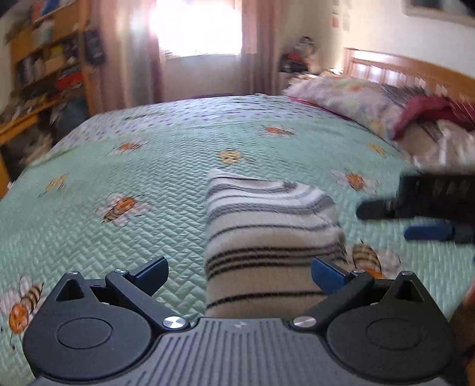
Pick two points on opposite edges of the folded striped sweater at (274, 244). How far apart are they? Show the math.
Real size ≈ 17.6 cm
Opposite edges: (205, 243), (344, 247)
Apparent size = √((344 − 205)² + (247 − 243)²) = 139 px
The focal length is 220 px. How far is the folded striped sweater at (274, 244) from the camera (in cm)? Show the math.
Depth = focal length × real size ÷ apparent size = 220 × 17.6 ÷ 139 = 27.9 cm
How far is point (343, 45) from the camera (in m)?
1.566
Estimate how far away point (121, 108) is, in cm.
188.0
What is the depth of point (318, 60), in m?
2.005
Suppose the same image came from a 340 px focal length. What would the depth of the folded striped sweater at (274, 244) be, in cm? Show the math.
Depth = focal length × real size ÷ apparent size = 340 × 17.6 ÷ 139 = 43.1 cm
